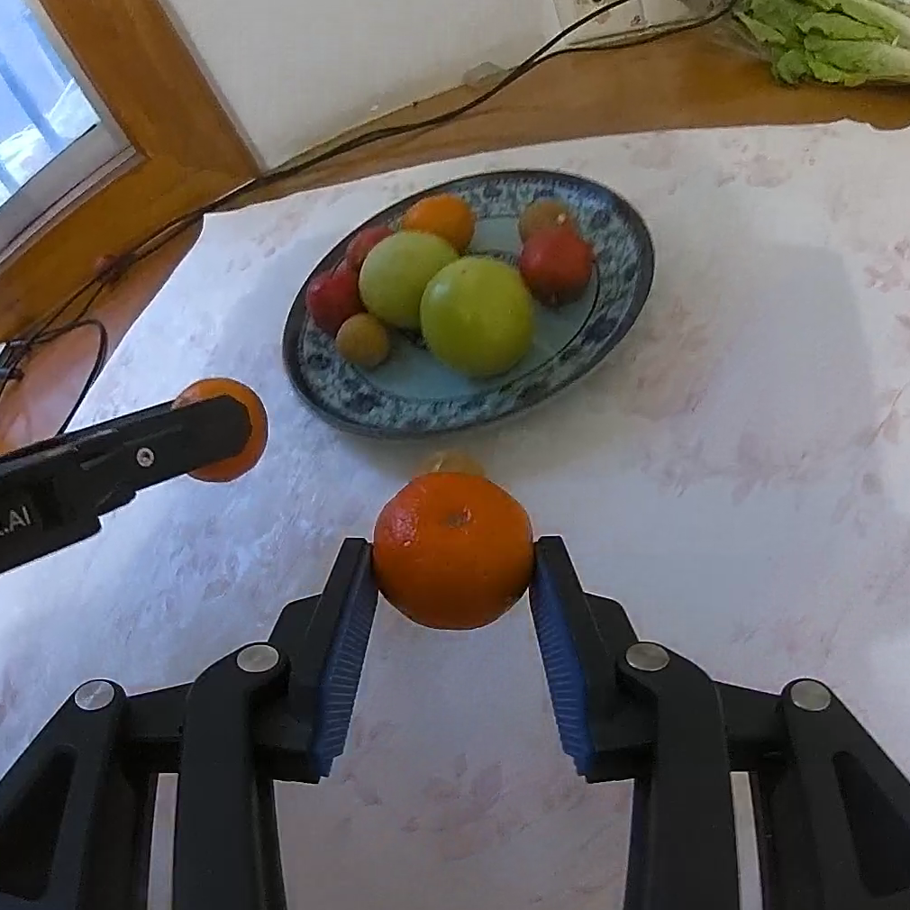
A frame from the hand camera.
If the image were flipped top-to-bottom, would the green apple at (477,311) lie to the right or left of the bagged lettuce?
left
Would pulling the bagged lettuce to the right bring it closer to the centre of the photo?
no
In image coordinates where y increases downward, which object has the bigger y value: the bagged lettuce or the green apple?
the green apple
